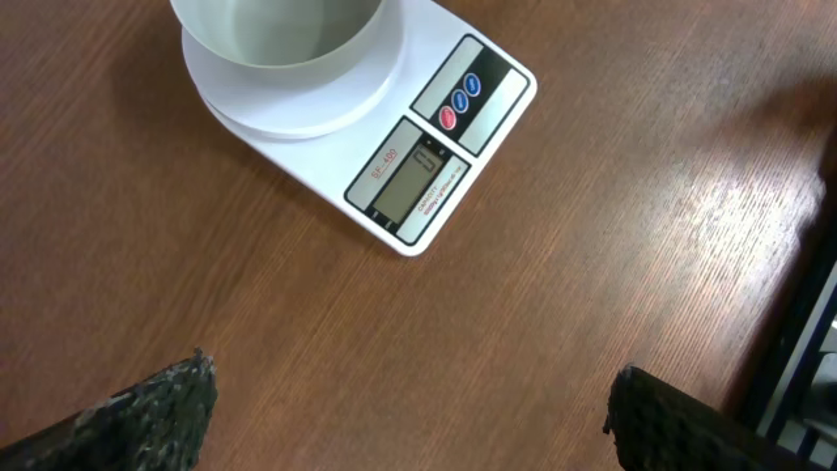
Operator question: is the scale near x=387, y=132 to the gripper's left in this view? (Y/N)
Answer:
Y
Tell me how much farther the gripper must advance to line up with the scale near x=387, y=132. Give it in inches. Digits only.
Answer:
8.2
